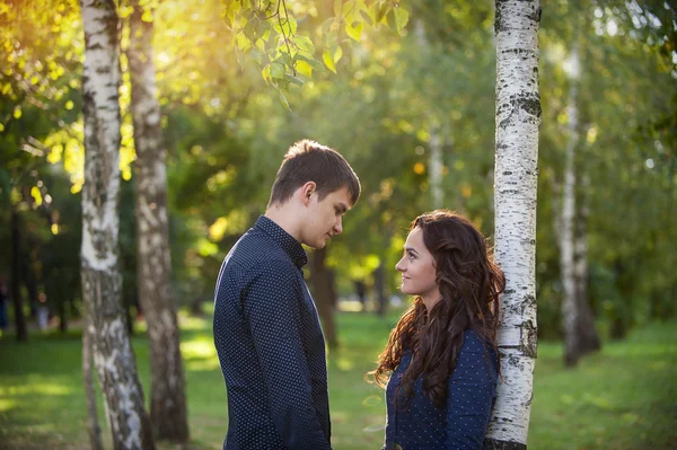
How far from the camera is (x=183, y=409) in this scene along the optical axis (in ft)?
30.6

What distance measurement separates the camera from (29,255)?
32438 millimetres

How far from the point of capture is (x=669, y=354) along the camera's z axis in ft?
72.0

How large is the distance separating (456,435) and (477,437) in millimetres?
78

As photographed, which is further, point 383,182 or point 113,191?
point 383,182

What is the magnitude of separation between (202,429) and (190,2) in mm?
5554

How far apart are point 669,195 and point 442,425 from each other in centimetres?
1464

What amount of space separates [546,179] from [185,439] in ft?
47.1

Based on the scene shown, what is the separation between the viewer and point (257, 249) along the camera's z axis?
118 inches

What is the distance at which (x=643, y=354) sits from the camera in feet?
73.1

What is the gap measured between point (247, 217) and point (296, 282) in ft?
91.3

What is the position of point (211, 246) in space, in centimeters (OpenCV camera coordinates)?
(-590, 100, 3769)

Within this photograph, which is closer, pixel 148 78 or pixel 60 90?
pixel 60 90

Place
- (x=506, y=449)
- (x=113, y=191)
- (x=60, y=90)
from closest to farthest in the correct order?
(x=506, y=449) < (x=113, y=191) < (x=60, y=90)

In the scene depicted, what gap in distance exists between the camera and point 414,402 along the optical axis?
3219 mm

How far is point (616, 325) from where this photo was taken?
31.4m

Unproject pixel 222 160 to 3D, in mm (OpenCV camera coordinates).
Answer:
(-3778, -2101, 26500)

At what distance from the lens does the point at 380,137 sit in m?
20.8

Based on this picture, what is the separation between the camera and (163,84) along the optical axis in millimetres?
10695

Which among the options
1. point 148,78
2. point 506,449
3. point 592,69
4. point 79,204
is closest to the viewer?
point 506,449

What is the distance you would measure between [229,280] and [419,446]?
1.00 meters

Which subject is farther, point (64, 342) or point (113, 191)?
point (64, 342)

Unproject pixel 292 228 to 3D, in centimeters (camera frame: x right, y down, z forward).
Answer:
(-18, 1, 312)
